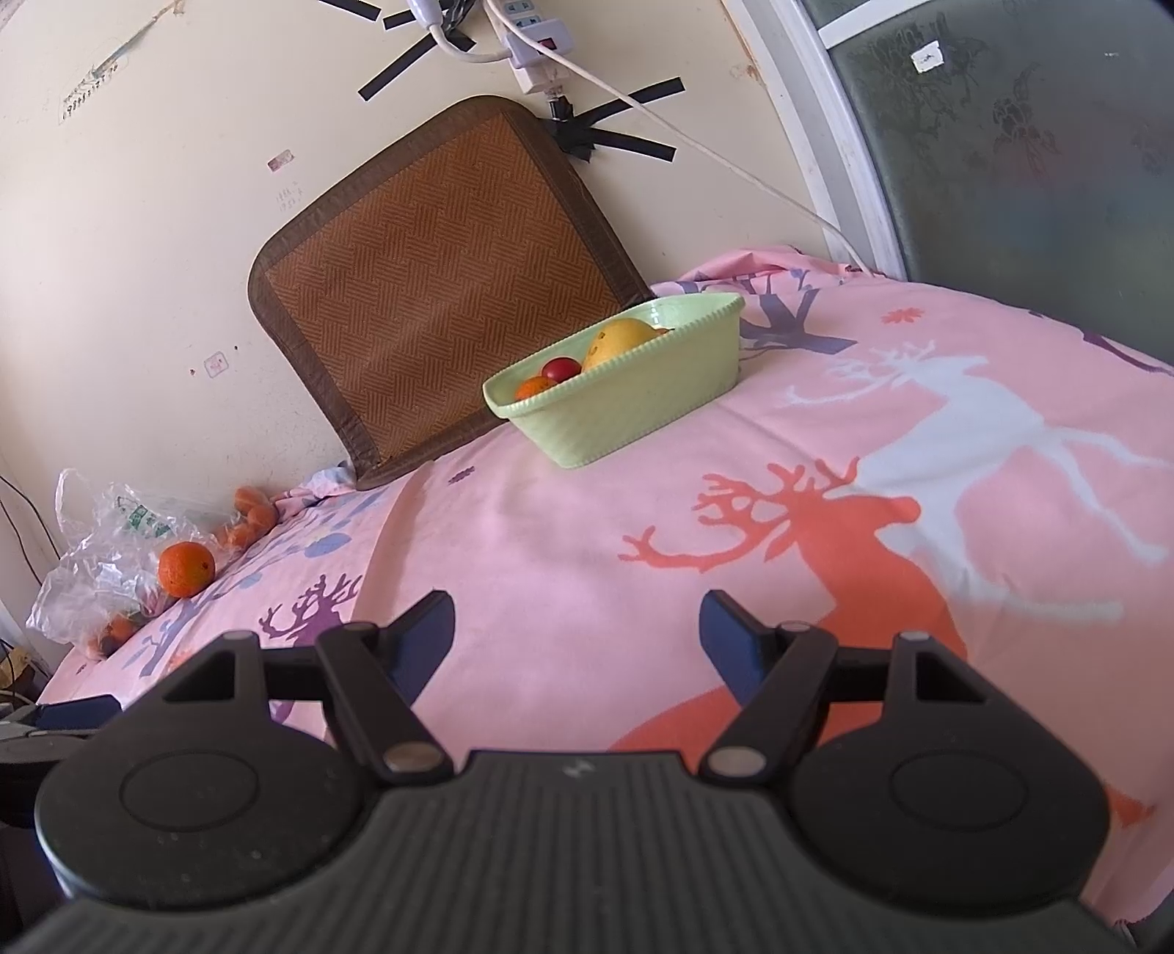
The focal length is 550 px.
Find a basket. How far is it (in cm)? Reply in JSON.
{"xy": [617, 402], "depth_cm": 31.7}
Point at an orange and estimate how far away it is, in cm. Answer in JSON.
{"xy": [185, 564], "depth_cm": 48.3}
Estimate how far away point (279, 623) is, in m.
0.33
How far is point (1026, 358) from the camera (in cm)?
21.1
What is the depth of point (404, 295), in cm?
56.6
